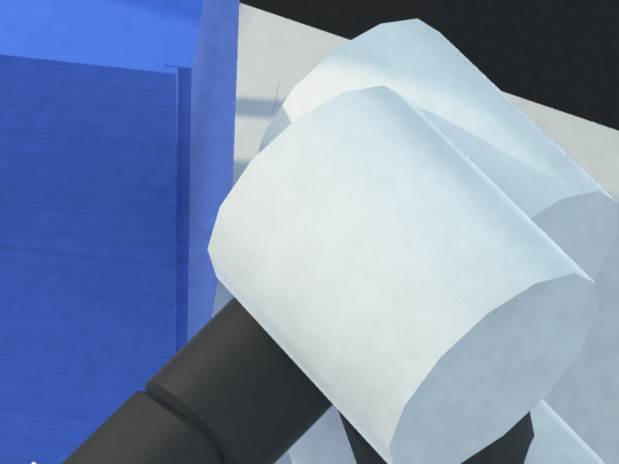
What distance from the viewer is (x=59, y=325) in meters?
1.199

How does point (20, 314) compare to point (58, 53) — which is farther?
point (20, 314)

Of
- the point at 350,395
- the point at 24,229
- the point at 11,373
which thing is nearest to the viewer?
the point at 350,395

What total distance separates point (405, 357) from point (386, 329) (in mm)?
13

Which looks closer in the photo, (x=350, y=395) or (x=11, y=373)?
(x=350, y=395)

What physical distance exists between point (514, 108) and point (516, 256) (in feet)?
0.405

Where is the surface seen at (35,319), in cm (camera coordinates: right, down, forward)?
(-12.7, 4.1, 119.7)

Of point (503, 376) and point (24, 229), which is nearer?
point (503, 376)

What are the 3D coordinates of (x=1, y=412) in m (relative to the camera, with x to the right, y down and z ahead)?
(-0.152, 0.089, 1.264)

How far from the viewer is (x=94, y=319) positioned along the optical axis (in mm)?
1192

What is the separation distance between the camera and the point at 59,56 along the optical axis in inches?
41.31

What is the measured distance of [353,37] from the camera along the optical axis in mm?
2029

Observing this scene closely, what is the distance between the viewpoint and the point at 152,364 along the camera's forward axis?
121.7 centimetres

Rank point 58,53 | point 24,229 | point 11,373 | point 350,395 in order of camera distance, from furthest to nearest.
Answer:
point 11,373 > point 24,229 > point 58,53 > point 350,395

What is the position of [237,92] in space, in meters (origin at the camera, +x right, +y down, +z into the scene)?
(-0.041, -0.080, 1.471)

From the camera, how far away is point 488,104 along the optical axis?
3.442 ft

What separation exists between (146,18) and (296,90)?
2.76 inches

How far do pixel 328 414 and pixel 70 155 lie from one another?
0.171m

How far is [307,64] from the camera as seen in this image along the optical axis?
58.52 inches

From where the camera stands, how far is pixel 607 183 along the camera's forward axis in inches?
56.83

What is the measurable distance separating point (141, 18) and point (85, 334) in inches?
7.78

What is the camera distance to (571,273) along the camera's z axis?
0.963 m

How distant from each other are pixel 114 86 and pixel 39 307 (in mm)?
168
